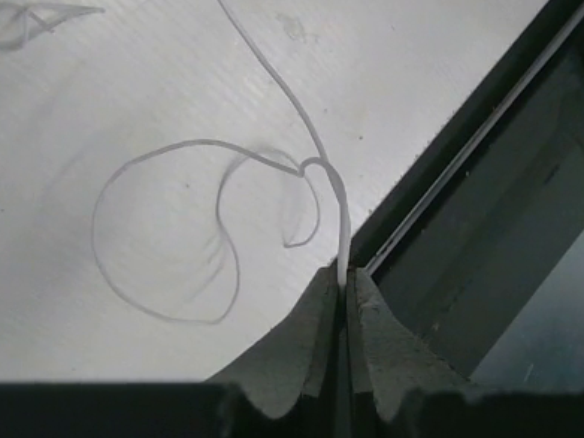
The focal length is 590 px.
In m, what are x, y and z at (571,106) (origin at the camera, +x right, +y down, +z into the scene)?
(0.198, -0.079, 0.399)

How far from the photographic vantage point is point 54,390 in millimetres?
35

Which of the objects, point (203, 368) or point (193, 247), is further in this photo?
point (203, 368)

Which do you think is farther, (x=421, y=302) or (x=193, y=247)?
(x=421, y=302)

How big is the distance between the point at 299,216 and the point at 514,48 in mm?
180

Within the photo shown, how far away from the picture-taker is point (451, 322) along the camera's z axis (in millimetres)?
416

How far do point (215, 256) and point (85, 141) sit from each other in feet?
0.295

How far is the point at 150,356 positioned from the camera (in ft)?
1.063

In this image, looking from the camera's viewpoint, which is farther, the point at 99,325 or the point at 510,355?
the point at 510,355

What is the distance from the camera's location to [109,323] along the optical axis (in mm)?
307

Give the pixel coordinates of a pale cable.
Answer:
(342, 230)

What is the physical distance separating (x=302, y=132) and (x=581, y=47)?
21.8 cm

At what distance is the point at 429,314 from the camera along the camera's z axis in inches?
15.91

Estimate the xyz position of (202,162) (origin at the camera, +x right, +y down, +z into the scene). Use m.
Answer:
(-0.045, -0.028, 0.299)

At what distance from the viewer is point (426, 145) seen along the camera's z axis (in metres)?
0.359

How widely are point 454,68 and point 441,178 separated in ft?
0.232

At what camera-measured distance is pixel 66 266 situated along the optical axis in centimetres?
28.8

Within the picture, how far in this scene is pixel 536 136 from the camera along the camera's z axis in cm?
39.4
